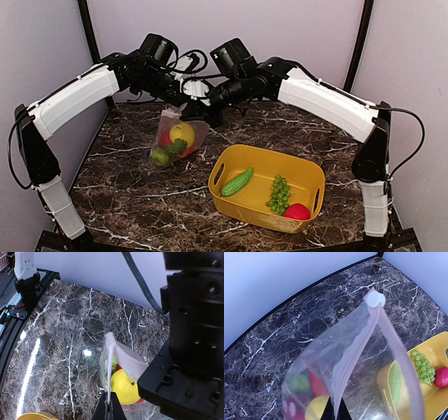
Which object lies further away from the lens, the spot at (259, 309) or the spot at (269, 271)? spot at (259, 309)
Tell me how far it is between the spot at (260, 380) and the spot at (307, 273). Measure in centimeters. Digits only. 43.8
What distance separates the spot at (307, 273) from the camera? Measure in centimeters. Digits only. 43.4
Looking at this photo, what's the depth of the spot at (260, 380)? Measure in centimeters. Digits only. 33.6
